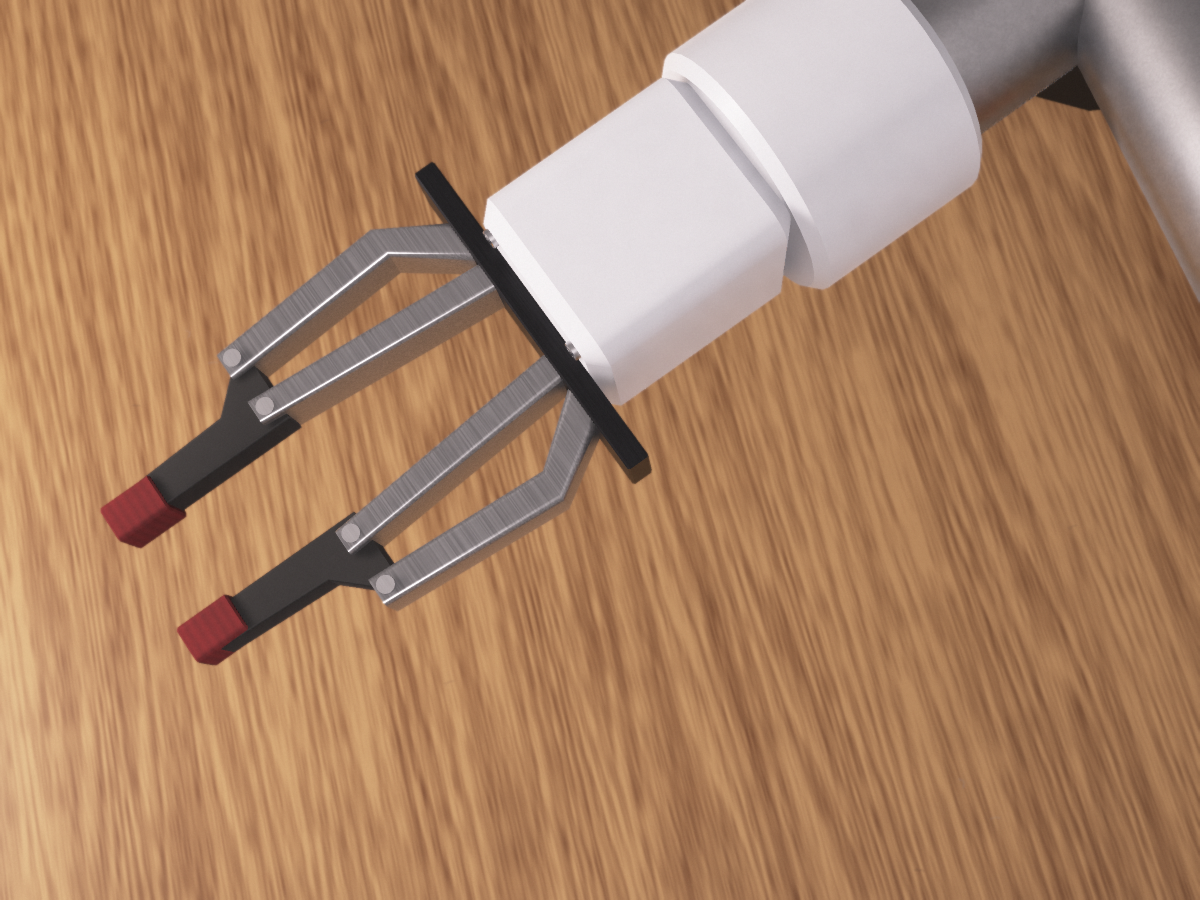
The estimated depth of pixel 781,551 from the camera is 62.3 cm.
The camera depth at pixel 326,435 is 63.9 cm.
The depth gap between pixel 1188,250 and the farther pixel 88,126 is 33.6 cm.
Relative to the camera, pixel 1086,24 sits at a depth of 37.5 cm.
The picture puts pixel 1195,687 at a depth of 60.5 cm.
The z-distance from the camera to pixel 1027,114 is 68.6 cm.
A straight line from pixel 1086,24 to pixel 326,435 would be 36.2 cm long.
